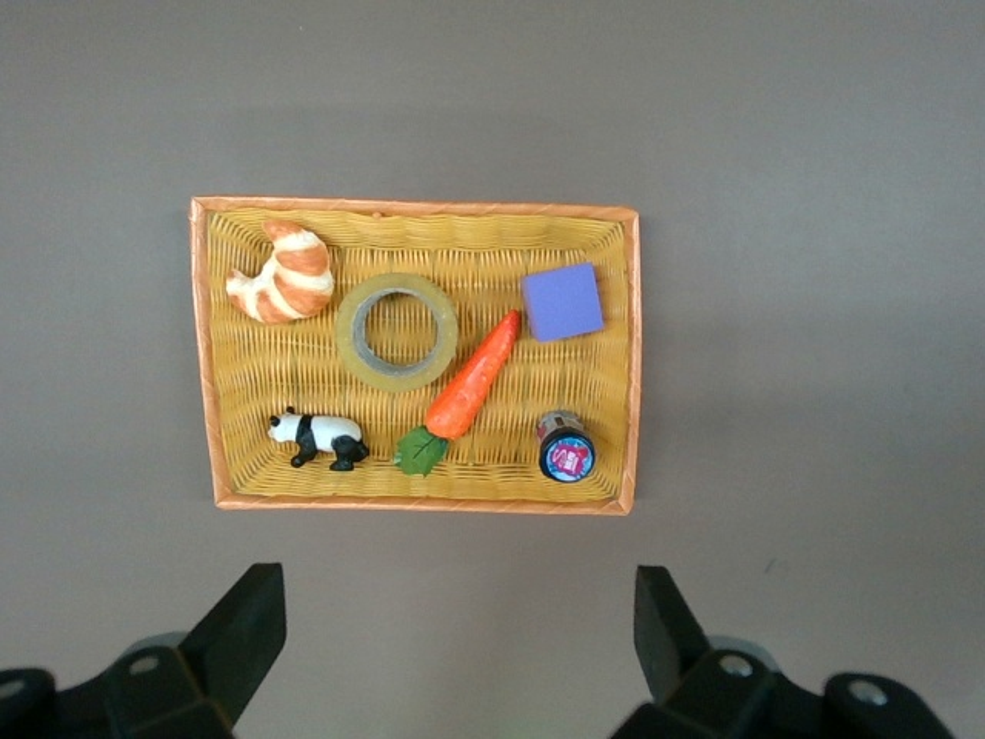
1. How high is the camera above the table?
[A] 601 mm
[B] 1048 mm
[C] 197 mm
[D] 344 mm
[A] 601 mm
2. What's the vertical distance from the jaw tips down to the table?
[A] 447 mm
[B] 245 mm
[A] 447 mm
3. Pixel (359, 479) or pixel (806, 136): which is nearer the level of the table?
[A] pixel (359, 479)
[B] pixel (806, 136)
[B] pixel (806, 136)
